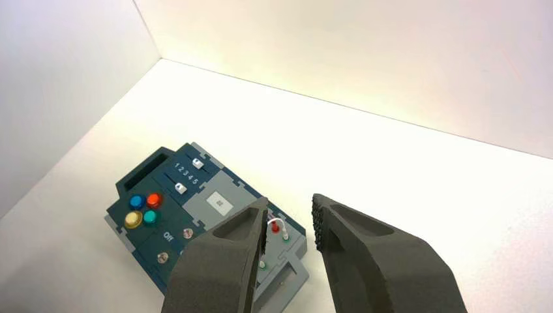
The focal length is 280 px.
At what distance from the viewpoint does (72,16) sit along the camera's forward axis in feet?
2.112

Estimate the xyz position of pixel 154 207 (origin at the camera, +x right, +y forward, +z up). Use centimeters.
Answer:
(-21.4, 50.4, -9.1)

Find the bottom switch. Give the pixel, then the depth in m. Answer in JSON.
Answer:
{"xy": [162, 257], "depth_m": 0.451}

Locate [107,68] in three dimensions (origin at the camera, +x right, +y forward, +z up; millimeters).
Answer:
(-453, 755, 245)

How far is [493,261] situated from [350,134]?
1.138 ft

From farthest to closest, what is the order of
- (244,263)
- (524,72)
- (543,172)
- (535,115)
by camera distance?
(543,172) > (535,115) > (524,72) > (244,263)

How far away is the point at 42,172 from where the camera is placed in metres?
0.689

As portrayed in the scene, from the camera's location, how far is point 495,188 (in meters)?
0.525

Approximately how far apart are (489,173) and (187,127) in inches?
26.71

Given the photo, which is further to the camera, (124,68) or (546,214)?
(124,68)

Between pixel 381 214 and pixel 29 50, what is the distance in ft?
2.662

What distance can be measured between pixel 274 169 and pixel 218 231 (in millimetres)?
519

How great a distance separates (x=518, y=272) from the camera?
44.8cm

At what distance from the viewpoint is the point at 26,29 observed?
0.580m

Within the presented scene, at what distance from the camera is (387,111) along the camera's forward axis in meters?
0.633

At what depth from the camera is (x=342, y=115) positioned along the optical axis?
0.670 metres

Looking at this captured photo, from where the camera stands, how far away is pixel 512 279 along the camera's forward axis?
44.4 centimetres

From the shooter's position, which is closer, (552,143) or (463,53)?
(463,53)
